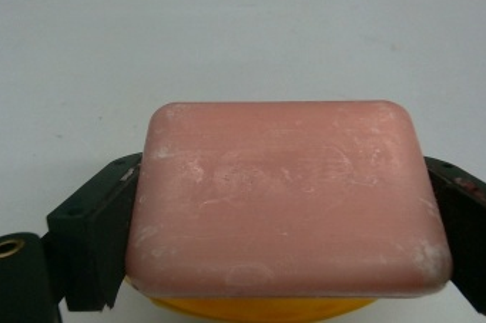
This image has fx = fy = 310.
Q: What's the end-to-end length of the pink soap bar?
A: It measures roughly 72mm.
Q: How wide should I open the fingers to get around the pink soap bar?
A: About 49mm across.
